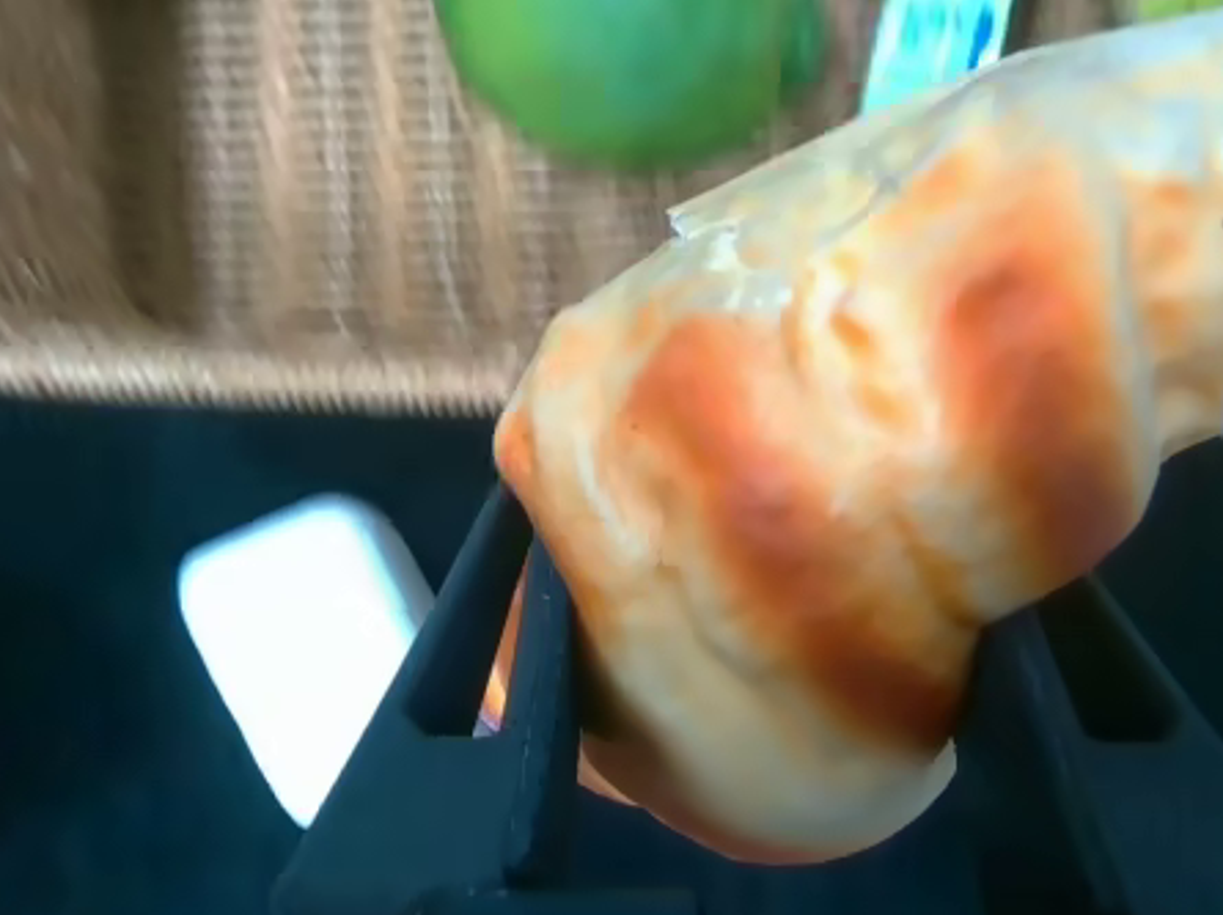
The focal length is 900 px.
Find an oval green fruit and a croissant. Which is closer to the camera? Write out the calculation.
Oval green fruit: pixel (641, 81), depth: about 16.9 cm
Croissant: pixel (847, 419), depth: about 8.4 cm
Depths: 8.4 < 16.9
Closer to the camera: croissant
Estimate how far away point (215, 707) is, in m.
0.263
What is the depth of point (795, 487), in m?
0.086
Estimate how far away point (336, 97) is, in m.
0.230
